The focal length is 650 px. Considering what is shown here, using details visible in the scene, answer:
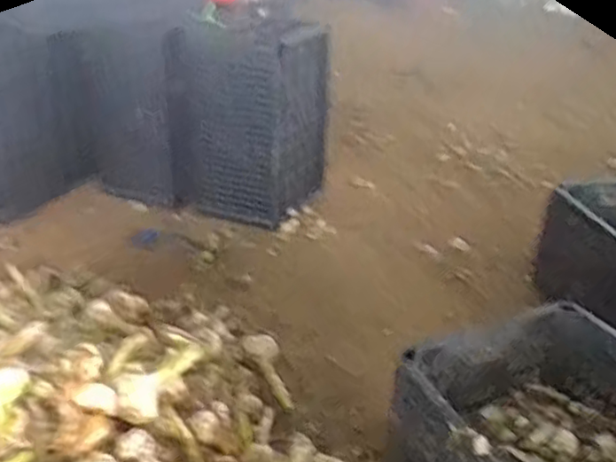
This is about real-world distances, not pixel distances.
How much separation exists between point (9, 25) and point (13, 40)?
3.3 centimetres

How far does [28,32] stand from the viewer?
4.756ft

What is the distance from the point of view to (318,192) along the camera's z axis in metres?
1.66

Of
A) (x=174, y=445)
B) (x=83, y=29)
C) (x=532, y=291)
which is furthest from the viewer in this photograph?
(x=83, y=29)

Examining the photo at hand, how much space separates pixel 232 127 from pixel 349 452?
2.520 feet

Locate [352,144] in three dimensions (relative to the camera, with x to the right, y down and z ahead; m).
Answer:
(0.132, -0.256, 1.936)

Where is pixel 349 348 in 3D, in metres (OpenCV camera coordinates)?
(0.074, 0.210, 1.159)

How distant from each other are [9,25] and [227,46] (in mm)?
490

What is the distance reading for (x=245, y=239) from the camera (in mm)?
1464

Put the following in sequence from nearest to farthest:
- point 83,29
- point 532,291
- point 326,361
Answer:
point 326,361
point 532,291
point 83,29

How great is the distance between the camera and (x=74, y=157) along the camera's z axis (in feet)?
5.26

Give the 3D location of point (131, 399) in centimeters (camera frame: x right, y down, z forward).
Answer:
(-20.2, 19.2, 74.3)

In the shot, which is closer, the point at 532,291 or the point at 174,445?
the point at 174,445

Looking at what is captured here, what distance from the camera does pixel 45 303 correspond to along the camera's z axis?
3.719ft

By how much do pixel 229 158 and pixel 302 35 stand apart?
32.1cm

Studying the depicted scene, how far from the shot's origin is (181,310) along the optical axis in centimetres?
120.0

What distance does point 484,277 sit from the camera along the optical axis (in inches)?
57.39

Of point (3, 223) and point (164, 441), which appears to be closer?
point (164, 441)

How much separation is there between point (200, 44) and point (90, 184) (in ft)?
1.57

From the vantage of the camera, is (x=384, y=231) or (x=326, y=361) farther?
(x=384, y=231)

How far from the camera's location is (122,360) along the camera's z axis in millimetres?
788

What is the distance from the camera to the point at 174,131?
1517 mm

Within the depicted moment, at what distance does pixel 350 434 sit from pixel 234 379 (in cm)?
19.3
